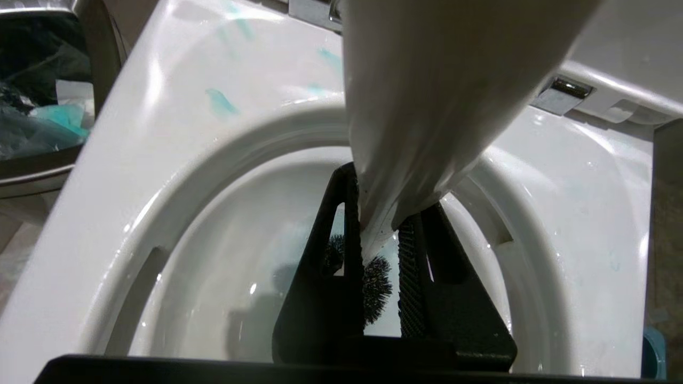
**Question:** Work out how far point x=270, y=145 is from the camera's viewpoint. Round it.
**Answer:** Estimated at 26 centimetres.

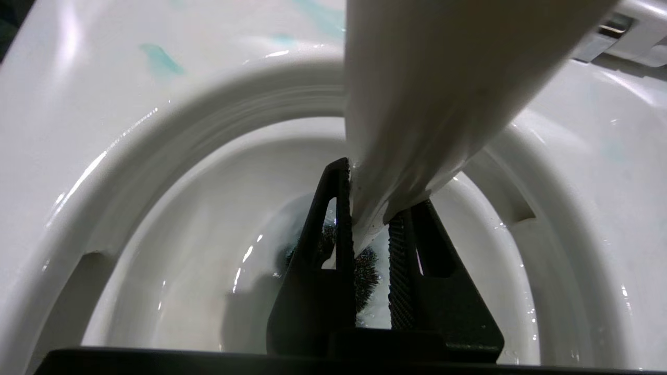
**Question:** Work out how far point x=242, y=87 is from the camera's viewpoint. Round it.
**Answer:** Estimated at 18 centimetres.

